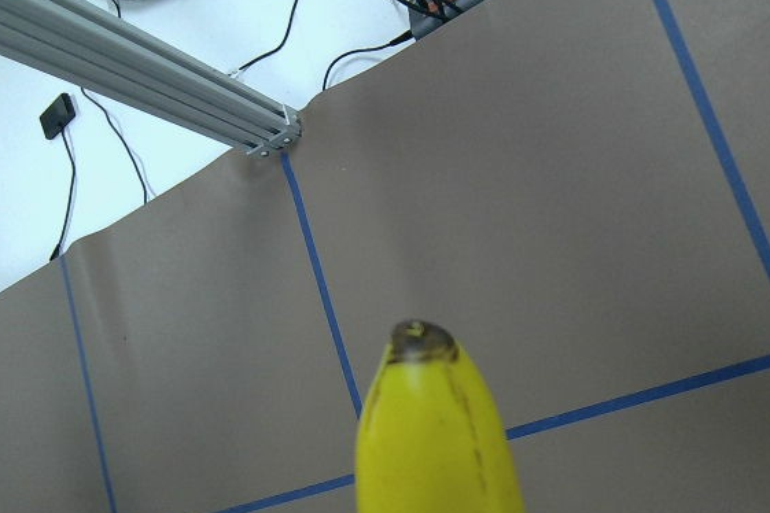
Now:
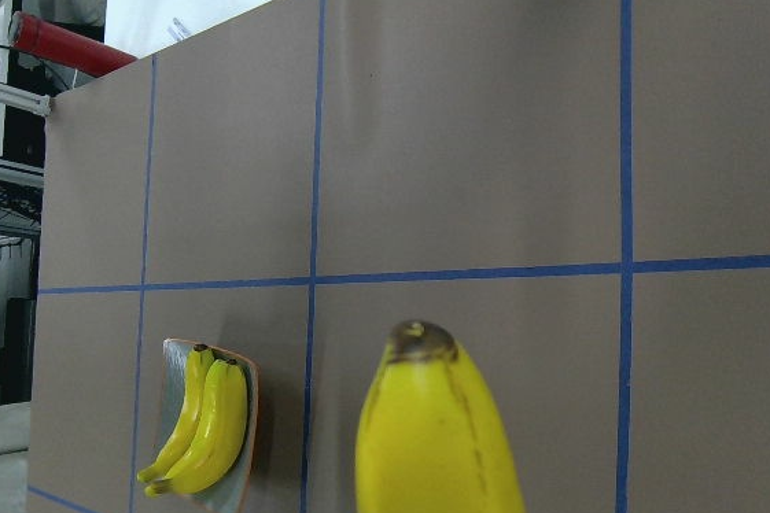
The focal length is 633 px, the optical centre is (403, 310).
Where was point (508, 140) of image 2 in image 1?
[255, 377]
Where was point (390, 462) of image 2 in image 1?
moved
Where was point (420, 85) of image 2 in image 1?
[170, 341]
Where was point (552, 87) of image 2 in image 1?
[276, 326]
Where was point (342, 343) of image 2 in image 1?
out of view
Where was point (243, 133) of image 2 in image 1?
[21, 411]
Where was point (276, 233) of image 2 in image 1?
[75, 503]
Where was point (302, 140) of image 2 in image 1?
[78, 408]
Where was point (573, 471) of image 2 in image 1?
out of view
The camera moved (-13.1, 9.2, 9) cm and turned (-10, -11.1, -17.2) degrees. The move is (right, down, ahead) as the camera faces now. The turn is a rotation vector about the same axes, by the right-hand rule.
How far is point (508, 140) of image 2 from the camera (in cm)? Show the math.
In image 1: (255, 377)
Lens distortion: small
Without the rotation = (255, 377) rotated by (10, 11.1, 17.2) degrees = (382, 240)
Parallax in x = 382 - 508 = -126 px
Pixels from centre = 382 - 403 = -21 px
Depth = (focal length * move right - pixels from centre * move ahead) / parallax = (633 * (-13.1) - (-21) * 9) / (-126) = (-8292.3 - (-189)) / (-126) = -8103.3 / (-126) = 64.3 cm
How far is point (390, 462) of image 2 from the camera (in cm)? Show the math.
In image 1: it moved, so can't triangulate
Depth: about 13.2 cm
